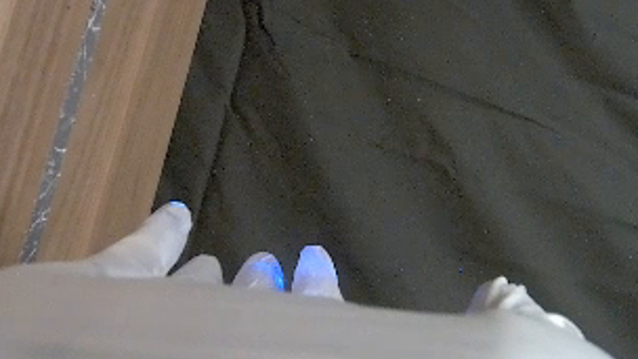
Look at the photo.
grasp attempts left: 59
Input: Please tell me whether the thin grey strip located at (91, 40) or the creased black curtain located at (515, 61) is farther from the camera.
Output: the creased black curtain
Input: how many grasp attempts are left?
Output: There are 59 grasp attempts left.
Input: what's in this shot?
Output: Whitish gripper fingertips, some lit blue, in front of creased dark fabric, with a wood-look panel carrying a grey strip at one side.
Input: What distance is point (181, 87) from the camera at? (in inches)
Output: 19.7in
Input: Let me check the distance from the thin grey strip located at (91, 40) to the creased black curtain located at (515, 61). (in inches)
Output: 20.3in
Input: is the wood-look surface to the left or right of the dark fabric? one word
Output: Left
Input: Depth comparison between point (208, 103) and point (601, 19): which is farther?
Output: point (601, 19)
